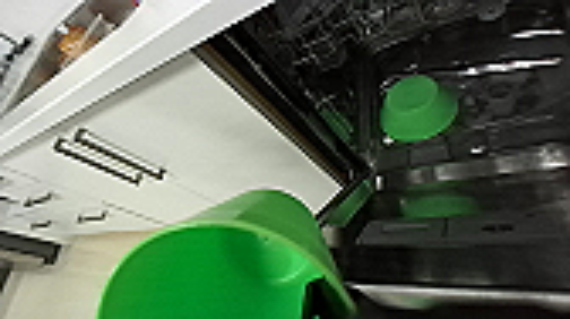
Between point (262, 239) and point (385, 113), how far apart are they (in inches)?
31.71

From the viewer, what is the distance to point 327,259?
115 mm

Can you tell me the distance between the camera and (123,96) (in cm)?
57.7

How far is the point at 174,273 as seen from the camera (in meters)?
0.14

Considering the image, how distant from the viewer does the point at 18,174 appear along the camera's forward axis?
1041mm

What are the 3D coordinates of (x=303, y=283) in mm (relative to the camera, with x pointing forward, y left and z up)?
(167, -11, -68)

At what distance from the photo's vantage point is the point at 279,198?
15.6 cm

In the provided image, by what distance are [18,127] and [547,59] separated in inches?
45.32

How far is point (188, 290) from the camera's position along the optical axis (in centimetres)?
14.7

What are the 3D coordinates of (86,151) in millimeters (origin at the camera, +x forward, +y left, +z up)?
(821, 529, 23)

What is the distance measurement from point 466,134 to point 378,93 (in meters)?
0.28

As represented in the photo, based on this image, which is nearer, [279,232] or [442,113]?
[279,232]

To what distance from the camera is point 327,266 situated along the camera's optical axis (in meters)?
0.11

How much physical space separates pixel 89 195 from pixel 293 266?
126.1 cm

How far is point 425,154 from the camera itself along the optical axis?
2.648 feet

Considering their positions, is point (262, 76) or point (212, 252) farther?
point (262, 76)

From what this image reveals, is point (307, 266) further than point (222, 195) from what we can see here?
No

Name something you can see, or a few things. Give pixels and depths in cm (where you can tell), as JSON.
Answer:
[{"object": "wide bright green bowl", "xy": [229, 263], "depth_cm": 16.6}, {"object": "dishwasher", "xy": [476, 195]}]
